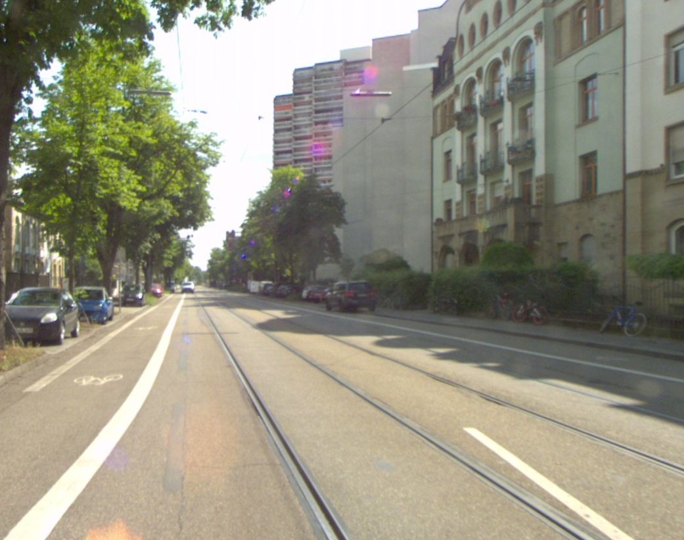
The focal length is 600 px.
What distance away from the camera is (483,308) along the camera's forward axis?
85.7 feet

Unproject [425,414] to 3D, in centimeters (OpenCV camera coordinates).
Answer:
(93, 180, 776)

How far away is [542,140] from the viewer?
1278 inches

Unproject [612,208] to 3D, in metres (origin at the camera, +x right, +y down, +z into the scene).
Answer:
(10.98, -2.55, 28.40)

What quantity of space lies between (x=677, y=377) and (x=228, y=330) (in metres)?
12.3

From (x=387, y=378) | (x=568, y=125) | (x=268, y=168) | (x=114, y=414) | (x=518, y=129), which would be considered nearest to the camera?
(x=114, y=414)

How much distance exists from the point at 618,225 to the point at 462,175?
14.1 m

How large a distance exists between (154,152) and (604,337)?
18407 mm

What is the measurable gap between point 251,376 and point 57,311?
23.2ft

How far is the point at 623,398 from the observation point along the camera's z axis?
31.5ft

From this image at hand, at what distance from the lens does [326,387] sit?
9.52 meters

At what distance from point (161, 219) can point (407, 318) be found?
27.7m

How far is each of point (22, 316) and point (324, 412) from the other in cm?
972

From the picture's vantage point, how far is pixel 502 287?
2574cm

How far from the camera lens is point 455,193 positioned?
43.3 metres

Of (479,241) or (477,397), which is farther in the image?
(479,241)

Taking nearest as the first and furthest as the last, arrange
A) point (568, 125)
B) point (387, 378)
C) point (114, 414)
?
point (114, 414), point (387, 378), point (568, 125)

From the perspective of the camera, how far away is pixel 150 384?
30.5 feet

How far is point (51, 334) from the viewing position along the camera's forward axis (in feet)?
44.7

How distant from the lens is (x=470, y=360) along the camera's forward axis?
13.4 meters

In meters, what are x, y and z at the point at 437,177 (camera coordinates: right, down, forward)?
(6.30, -6.71, 46.15)

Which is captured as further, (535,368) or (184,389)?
(535,368)
